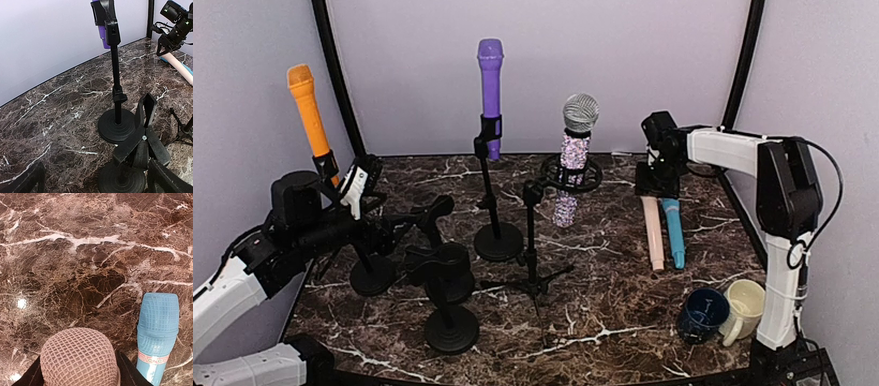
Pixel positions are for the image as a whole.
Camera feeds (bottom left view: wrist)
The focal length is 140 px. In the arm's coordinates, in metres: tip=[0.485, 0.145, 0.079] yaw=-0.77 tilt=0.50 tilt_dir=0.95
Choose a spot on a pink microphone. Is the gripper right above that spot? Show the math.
Pink microphone: at (79, 357)
Going straight down, the gripper lands at: (81, 359)
Gap right in the image ≈ 0.002 m
Gap up in the image ≈ 0.016 m
Image right, in the arm's axes = (cos(yaw), sin(yaw)) = (cos(-0.77), sin(-0.77)) = (0.718, -0.696)
Image up, in the arm's axes = (-sin(yaw), cos(yaw)) = (0.696, 0.718)
Move = gap right * image right + gap up * image up = 0.002 * (0.718, -0.696) + 0.016 * (0.696, 0.718) = (0.013, 0.010) m
New position = tip + move = (0.485, 0.145) + (0.013, 0.010) = (0.498, 0.155) m
Distance to move = sqrt(0.013^2 + 0.010^2) = 0.016 m
Lined up (within 0.02 m)? 0.016 < 0.02, so yes
